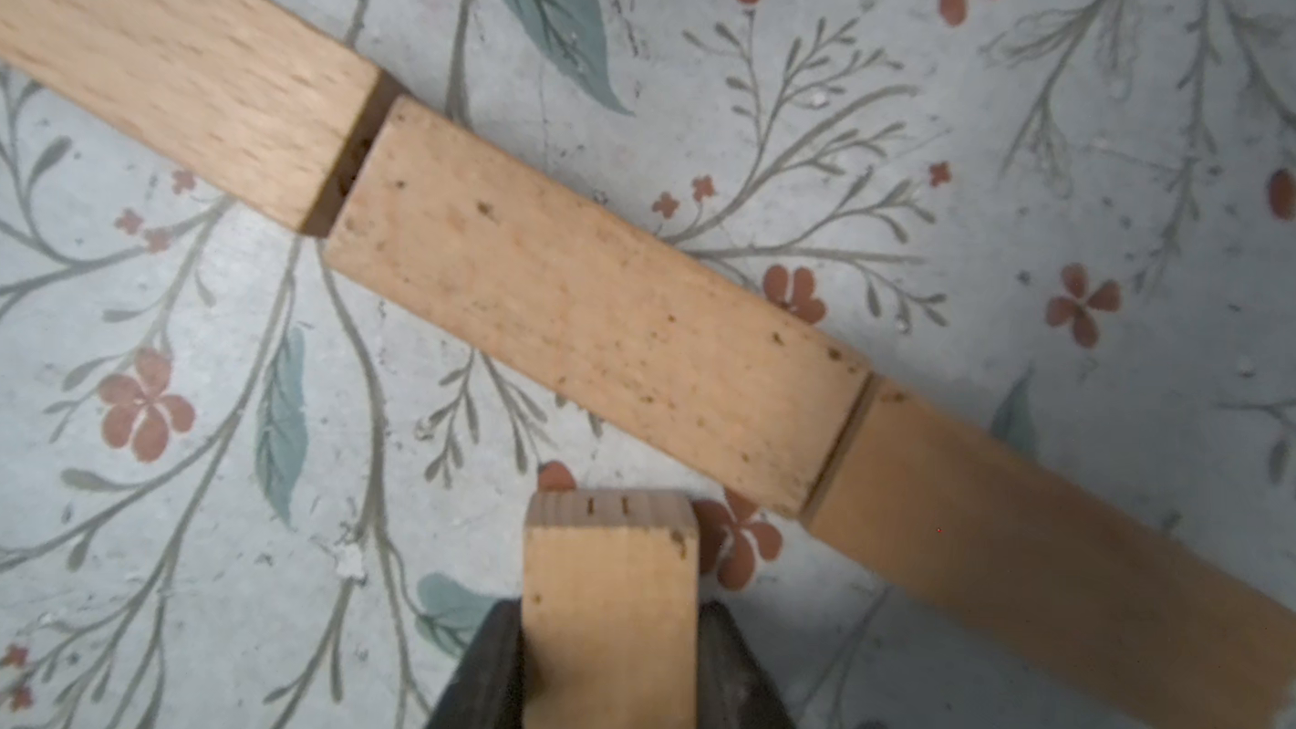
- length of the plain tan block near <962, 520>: 3 in.
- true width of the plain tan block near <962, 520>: 1 in.
